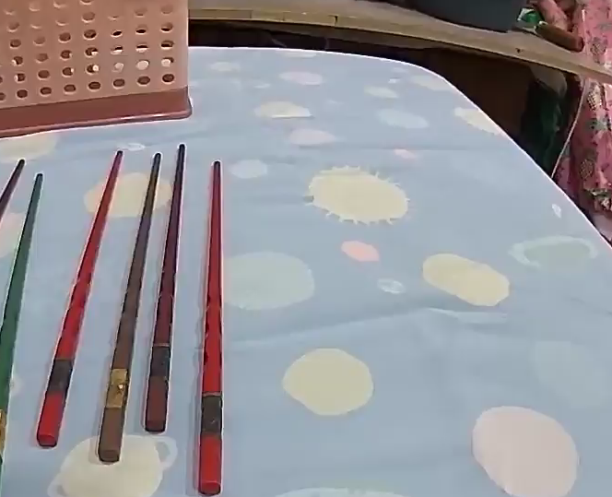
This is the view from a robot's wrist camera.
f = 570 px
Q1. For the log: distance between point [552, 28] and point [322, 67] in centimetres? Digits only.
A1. 63.7

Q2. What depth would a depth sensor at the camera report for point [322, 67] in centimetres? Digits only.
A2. 60.9

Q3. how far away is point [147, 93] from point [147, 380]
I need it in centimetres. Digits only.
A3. 28.5

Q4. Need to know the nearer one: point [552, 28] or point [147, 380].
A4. point [147, 380]

